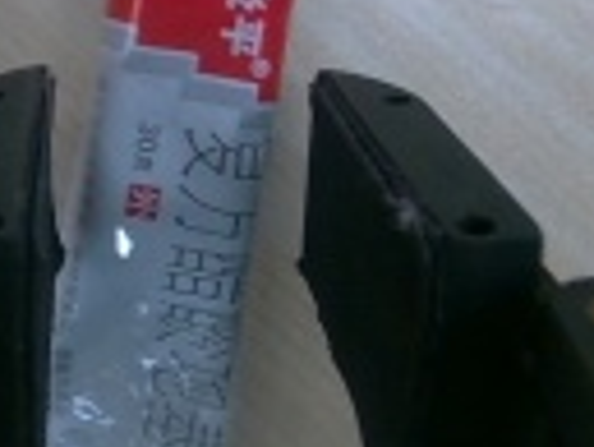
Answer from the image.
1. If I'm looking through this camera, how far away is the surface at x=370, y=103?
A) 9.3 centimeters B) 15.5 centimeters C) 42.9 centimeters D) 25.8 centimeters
A
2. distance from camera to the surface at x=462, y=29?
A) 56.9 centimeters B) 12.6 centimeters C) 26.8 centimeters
B
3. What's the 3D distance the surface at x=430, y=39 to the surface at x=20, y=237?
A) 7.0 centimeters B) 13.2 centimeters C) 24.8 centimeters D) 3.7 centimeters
A
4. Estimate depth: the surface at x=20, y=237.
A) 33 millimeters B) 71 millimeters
B
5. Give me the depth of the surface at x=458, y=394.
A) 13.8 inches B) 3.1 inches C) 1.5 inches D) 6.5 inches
B
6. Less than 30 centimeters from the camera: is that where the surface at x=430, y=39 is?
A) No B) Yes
B
